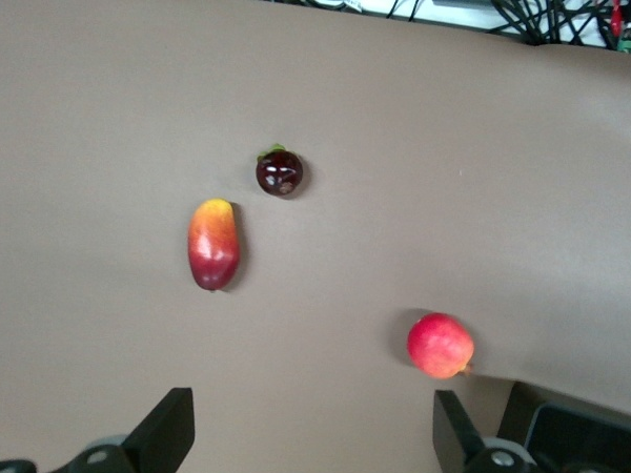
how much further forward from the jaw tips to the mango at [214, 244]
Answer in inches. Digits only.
14.2
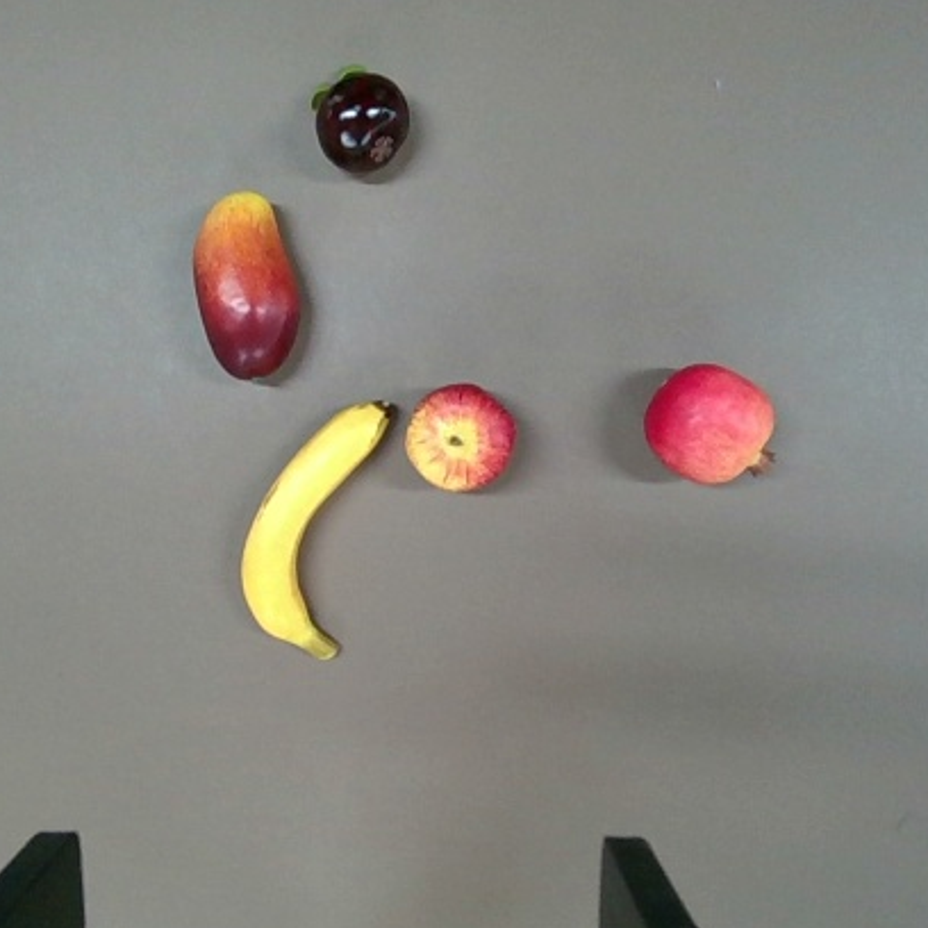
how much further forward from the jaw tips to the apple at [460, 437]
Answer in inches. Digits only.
16.3
